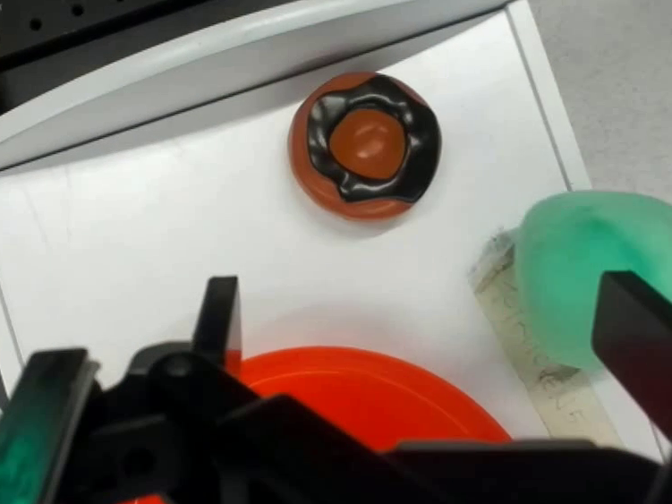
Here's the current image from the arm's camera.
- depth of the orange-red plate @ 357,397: 10.6 in
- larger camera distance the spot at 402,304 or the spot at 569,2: The spot at 569,2
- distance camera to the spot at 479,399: 10.9 in
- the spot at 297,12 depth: 8.8 in
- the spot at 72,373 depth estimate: 4.2 in
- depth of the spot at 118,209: 10.7 in
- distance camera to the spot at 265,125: 10.8 in
